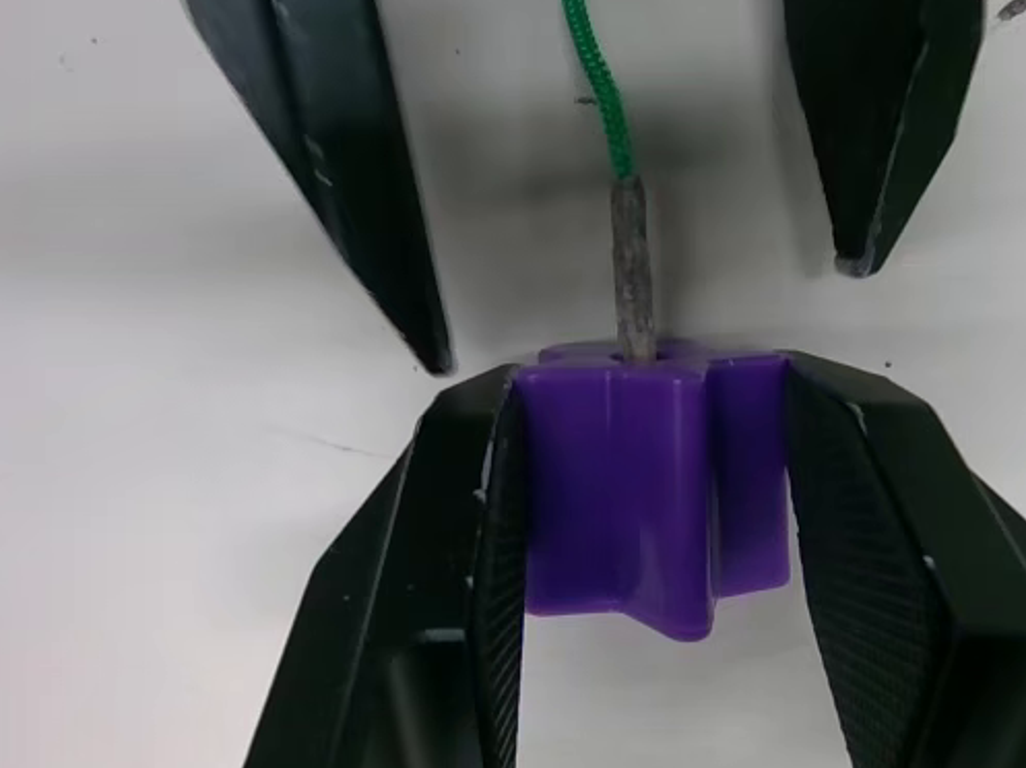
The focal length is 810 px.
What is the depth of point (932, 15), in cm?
7.6
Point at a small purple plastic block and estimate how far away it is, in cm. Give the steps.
Pixel: (659, 492)
Endpoints: (651, 364), (658, 630)
Span in pixels = sqrt((658 - 651)**2 + (630 - 364)**2) = 266 px
True span ~ 2.9 cm
Depth = focal length * true span / span in pixels = 810 * 2.9 / 266 = 8.8 cm
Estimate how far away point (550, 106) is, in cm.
10.6
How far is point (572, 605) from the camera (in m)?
0.090
